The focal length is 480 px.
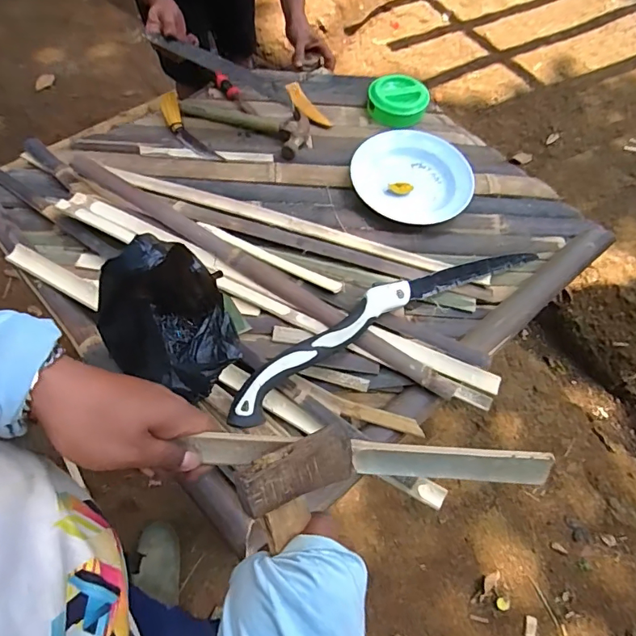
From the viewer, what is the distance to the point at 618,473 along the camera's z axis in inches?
54.83

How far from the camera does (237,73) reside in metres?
0.913

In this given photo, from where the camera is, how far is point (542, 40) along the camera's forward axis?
7.696 feet

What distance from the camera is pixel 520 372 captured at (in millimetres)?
1500

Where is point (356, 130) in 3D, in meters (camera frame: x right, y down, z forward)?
(0.078, -0.378, 0.991)

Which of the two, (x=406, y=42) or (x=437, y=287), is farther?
(x=406, y=42)

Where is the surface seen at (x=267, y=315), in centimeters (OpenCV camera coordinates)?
(-7.7, -0.3, 72.4)

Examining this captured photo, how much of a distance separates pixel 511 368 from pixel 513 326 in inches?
31.88

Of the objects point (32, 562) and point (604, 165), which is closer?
point (32, 562)

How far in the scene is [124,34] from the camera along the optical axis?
7.685ft

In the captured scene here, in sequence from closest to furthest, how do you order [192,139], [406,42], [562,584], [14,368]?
[14,368] → [192,139] → [562,584] → [406,42]

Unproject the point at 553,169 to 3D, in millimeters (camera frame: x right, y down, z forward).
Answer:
(937, -589, 1946)

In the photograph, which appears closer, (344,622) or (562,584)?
(344,622)

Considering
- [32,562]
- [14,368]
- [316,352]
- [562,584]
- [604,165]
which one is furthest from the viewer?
[604,165]

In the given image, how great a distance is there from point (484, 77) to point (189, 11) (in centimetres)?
133.7

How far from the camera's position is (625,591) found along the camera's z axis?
122.7 centimetres

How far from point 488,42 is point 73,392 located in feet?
8.518

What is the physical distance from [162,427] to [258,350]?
0.362 meters

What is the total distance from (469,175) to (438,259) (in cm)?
18.5

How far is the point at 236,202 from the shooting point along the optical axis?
868 mm

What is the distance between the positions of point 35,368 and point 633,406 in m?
1.908

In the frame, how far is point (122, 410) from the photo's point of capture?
319 millimetres

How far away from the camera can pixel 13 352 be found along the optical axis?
0.304m
